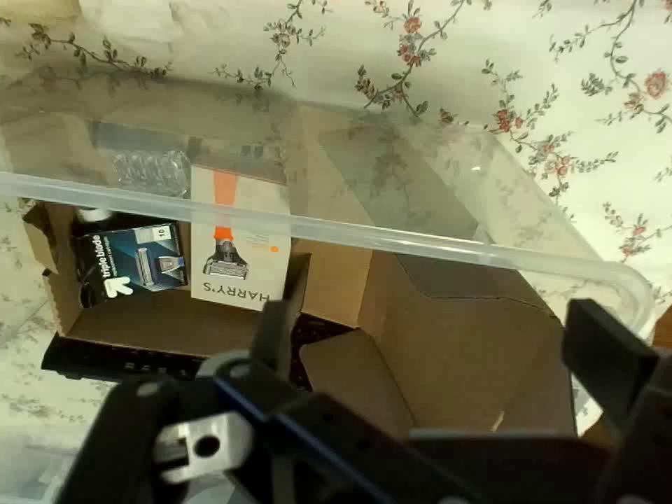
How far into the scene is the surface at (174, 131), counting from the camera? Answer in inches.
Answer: 16.8
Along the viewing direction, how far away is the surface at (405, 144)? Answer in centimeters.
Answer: 46.5
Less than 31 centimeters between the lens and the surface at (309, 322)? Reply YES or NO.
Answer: NO
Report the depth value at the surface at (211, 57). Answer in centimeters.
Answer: 48.4
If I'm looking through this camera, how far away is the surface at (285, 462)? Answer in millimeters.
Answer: 94
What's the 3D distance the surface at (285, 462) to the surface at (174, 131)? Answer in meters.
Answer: 0.383
